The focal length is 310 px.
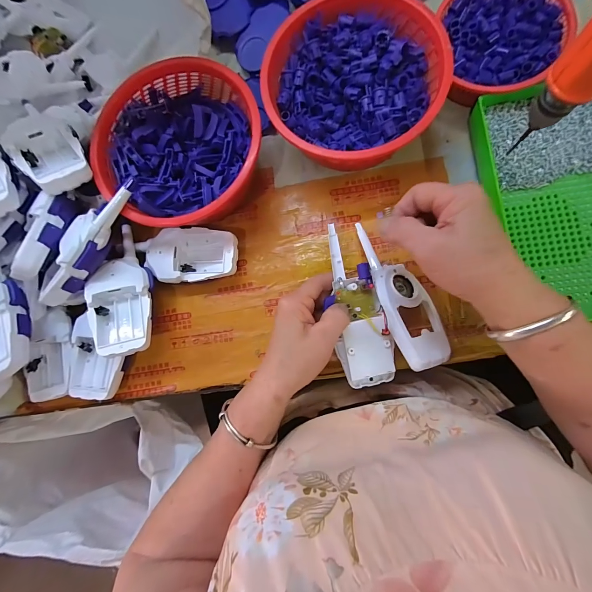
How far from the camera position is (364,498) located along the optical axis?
0.201 m

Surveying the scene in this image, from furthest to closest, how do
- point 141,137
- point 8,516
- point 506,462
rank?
point 8,516 > point 141,137 > point 506,462

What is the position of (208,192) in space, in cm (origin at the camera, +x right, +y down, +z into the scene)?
(-9.4, -11.1, 32.8)

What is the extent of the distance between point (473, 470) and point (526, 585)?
5.6cm

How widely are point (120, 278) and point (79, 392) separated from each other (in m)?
0.137

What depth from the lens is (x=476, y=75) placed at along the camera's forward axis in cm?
32.9

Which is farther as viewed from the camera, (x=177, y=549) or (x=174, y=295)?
(x=174, y=295)

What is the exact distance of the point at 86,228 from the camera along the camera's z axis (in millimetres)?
308

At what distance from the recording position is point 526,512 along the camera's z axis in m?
0.166

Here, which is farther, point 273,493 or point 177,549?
point 177,549

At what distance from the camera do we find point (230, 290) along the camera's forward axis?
371 mm

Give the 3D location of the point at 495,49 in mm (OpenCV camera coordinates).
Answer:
(213, -264, 327)

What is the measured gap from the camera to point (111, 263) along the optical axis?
1.115 ft

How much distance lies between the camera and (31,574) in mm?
1209

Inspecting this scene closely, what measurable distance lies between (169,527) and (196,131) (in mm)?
395

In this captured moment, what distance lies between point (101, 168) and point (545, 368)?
456 millimetres

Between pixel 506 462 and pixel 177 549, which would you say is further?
pixel 177 549

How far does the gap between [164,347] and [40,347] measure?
153 millimetres

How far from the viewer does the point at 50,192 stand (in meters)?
0.313

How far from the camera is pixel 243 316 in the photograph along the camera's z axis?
0.361 metres

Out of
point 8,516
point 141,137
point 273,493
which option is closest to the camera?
point 273,493

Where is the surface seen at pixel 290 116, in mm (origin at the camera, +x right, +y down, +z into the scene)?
(-6, -198, 337)

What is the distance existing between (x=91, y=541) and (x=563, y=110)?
0.717 m
